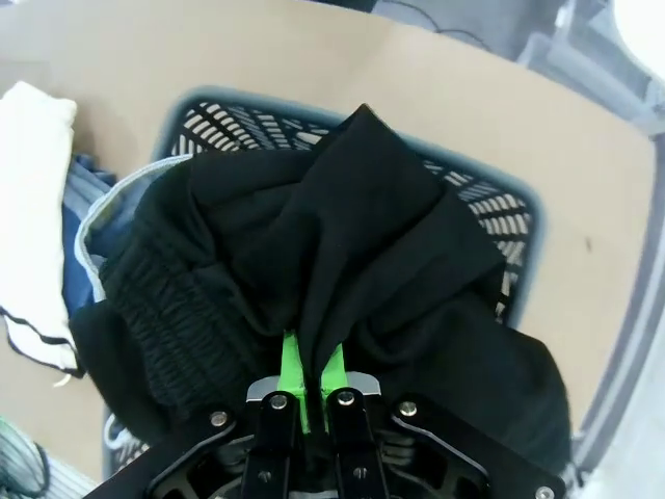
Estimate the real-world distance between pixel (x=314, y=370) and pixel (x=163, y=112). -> Approximately 12.0 inches.
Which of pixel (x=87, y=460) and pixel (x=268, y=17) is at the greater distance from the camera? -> pixel (x=87, y=460)
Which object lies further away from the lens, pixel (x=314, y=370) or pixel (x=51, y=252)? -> Farther: pixel (x=51, y=252)
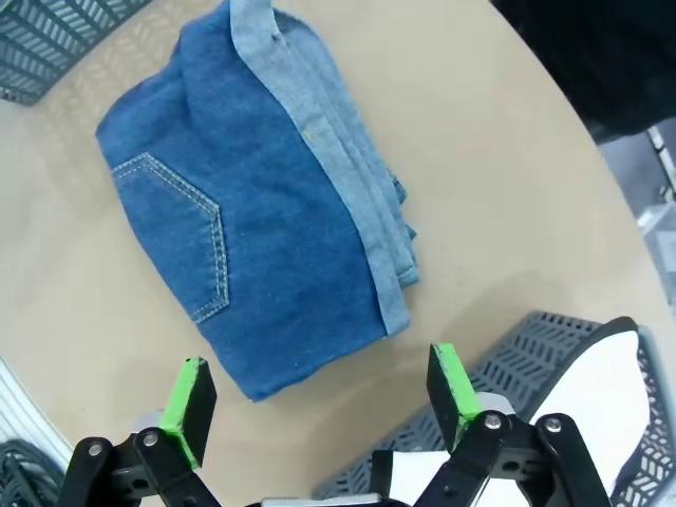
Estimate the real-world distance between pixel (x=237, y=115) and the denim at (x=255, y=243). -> Approximately 3.5 inches.
